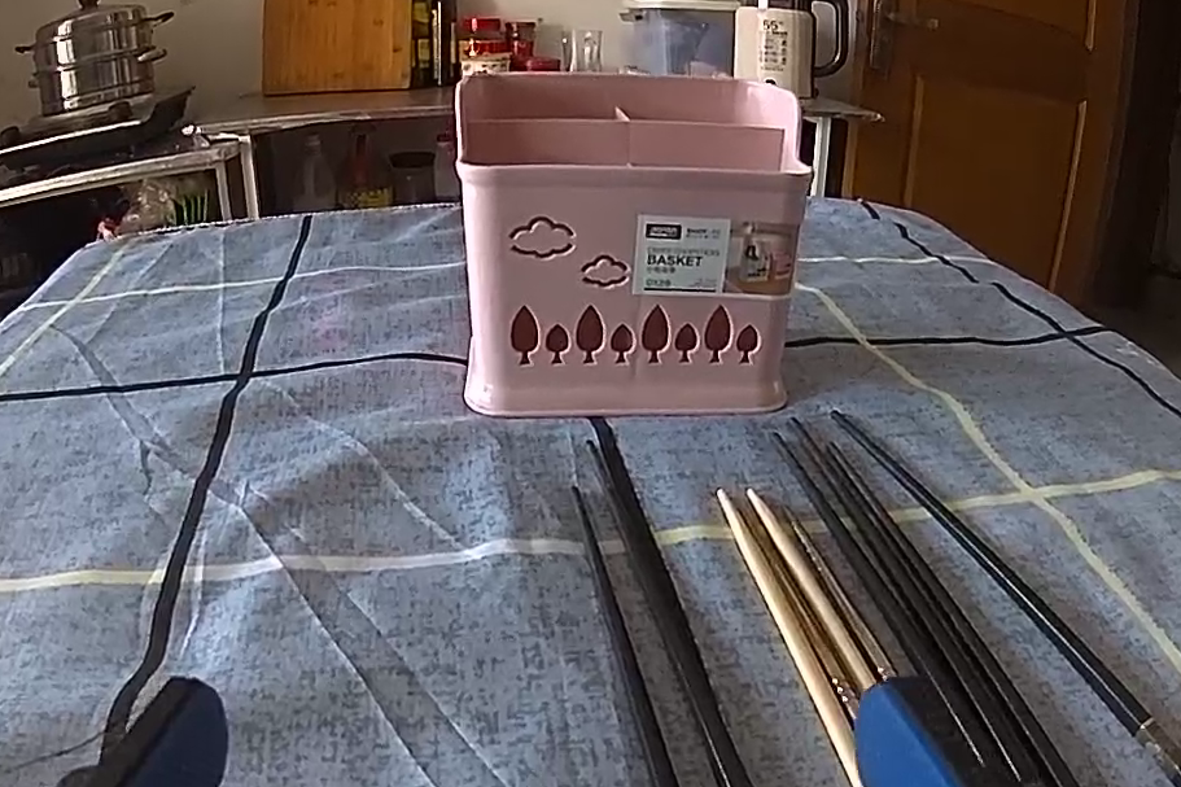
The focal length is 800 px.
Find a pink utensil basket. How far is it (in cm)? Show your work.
Pixel: (629, 213)
Edges: (466, 245), (796, 245)
Apparent size = 796 - 466 = 330 px
True size ≈ 13.7 cm
Depth = focal length × true size / apparent size = 800 × 13.7 / 330 = 33.2 cm
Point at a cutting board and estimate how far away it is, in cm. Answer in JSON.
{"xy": [335, 31], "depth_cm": 140.8}
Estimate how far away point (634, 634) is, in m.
0.233
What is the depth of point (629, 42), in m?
1.501
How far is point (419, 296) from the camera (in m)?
0.457
